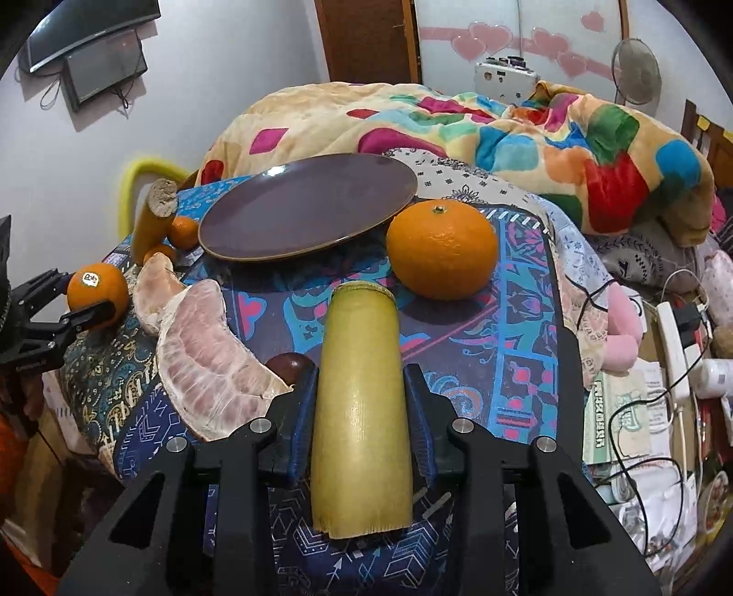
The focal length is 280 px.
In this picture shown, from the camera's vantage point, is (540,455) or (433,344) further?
(433,344)

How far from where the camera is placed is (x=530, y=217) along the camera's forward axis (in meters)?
0.194

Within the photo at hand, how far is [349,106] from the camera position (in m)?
0.648

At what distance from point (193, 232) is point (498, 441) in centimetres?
28.2

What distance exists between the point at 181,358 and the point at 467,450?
0.127 m

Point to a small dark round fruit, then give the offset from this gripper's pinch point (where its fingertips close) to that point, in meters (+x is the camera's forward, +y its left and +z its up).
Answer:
(289,365), offset (-0.004, 0.033, 0.009)

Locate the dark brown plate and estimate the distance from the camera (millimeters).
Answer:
(302, 206), 238 millimeters

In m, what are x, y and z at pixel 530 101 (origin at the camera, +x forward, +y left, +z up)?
(0.701, -0.638, 0.752)

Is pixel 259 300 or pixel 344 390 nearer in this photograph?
pixel 344 390

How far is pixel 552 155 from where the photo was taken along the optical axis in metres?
0.359

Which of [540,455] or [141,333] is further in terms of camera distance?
[141,333]

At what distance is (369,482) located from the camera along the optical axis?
2.92 inches

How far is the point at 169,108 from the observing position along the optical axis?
3.052 feet

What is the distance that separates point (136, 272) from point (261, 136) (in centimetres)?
47.8

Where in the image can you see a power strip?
(673, 348)

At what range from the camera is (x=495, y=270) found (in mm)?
164

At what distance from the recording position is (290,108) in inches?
23.78

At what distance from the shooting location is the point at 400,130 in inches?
15.99

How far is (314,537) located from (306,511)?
0.040 ft

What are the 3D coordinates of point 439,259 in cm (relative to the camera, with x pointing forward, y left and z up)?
(13.2, -3.9, 2.1)
